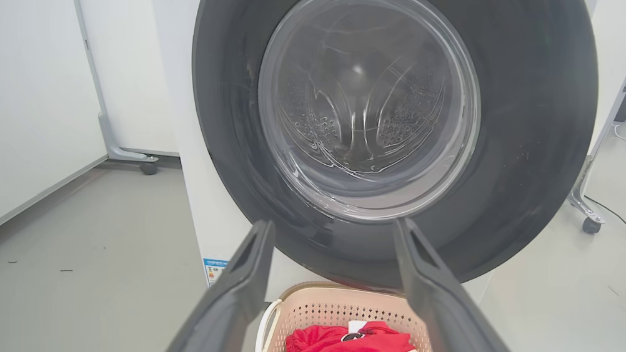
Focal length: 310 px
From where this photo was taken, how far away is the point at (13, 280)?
55.0 centimeters
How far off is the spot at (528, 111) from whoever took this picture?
25.4 centimeters
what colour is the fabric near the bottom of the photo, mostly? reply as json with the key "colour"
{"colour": "red"}
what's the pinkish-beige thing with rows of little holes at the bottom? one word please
basket
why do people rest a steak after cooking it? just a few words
so it keeps its juices
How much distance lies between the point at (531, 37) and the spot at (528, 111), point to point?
5.9 centimeters
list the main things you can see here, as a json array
["washing machine", "laundry basket", "clothes", "gripper fingers", "white panels", "caster wheels", "floor"]
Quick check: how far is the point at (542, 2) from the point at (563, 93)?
7.1 centimeters
